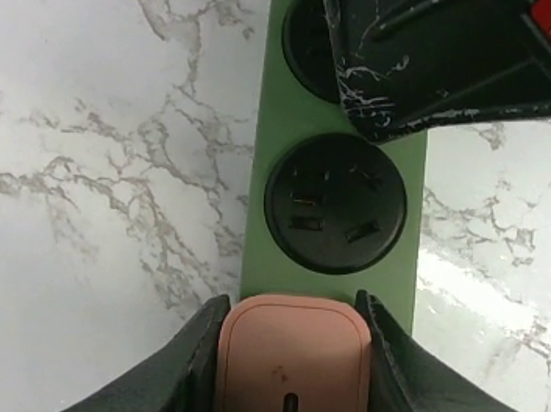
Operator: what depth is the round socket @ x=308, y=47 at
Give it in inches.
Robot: It's about 6.2 inches away.
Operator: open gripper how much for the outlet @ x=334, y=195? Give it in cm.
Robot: The outlet @ x=334, y=195: about 3.5 centimeters.
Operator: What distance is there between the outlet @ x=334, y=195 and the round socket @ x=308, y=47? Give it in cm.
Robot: Close to 3.9 centimeters.
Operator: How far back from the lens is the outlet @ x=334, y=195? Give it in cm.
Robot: Roughly 15.5 centimeters from the viewpoint.
